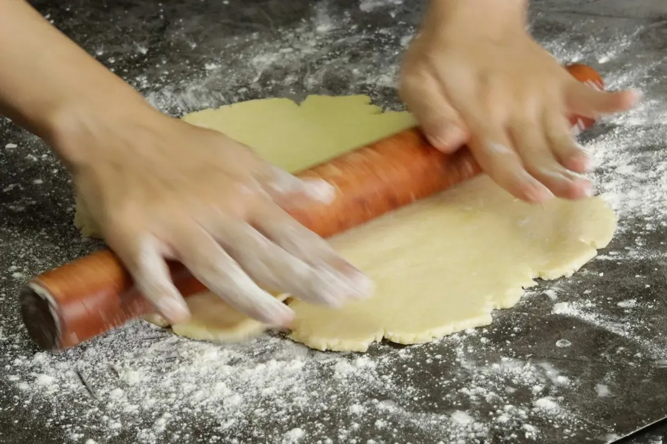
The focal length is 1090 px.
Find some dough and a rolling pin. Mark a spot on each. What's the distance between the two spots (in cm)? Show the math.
Dough: pixel (405, 243), depth ≈ 64.8 cm
Rolling pin: pixel (356, 204), depth ≈ 62.3 cm
Difference across the image ≈ 3.8 cm
Depth difference = 64.8 − 62.3 = 2.5 cm
Straight-line distance = √(difference across the image² + depth difference²) = √(3.8² + 2.5²) = 4.5 cm
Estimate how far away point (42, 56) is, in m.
0.637
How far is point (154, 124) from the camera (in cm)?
62.4
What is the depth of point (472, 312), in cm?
60.0
